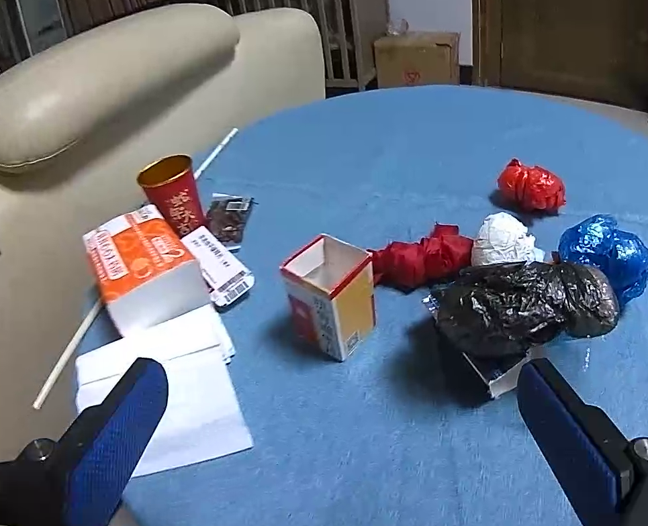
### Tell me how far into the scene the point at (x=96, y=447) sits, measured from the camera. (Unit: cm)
7.0 cm

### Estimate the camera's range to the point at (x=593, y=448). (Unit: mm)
65 mm

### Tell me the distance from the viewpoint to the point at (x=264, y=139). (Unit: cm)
65.8 cm

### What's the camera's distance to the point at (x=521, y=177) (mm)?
406 mm

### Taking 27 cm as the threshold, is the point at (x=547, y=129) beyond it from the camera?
Yes

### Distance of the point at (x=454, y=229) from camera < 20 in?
Yes

